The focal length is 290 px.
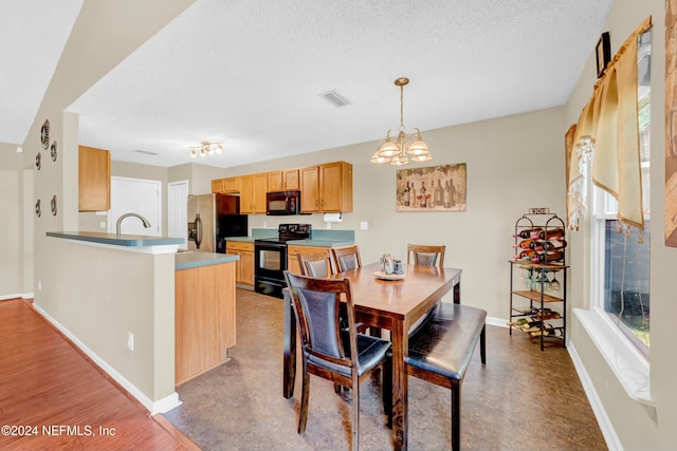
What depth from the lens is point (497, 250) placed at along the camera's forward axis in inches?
129

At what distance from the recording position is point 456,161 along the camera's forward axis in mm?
3498

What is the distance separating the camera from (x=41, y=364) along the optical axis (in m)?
2.38

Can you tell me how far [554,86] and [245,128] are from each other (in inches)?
128

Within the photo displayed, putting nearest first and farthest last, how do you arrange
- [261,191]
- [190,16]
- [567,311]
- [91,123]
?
[190,16] → [567,311] → [91,123] → [261,191]

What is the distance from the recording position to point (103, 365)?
7.47 ft

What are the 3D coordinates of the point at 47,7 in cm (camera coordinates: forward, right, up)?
(266, -272, 203)

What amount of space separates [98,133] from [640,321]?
5573mm

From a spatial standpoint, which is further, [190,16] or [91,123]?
[91,123]

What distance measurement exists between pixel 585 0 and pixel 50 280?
542 cm

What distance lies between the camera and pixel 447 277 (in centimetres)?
225

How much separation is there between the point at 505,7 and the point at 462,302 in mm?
2957

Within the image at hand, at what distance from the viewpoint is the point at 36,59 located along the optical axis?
3.11 m

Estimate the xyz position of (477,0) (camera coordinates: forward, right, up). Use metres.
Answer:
(1.55, 0.76, 1.22)

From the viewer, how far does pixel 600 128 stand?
141cm

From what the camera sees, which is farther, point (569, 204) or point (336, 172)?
point (336, 172)

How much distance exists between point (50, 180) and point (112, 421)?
315cm

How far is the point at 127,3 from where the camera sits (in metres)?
2.23

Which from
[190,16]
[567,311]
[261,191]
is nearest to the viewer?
[190,16]

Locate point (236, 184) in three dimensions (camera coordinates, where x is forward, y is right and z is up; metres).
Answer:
(5.55, -1.99, 0.80)

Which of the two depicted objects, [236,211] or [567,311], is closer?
[567,311]

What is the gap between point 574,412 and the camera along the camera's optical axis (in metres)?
1.79

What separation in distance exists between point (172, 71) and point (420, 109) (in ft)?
7.53
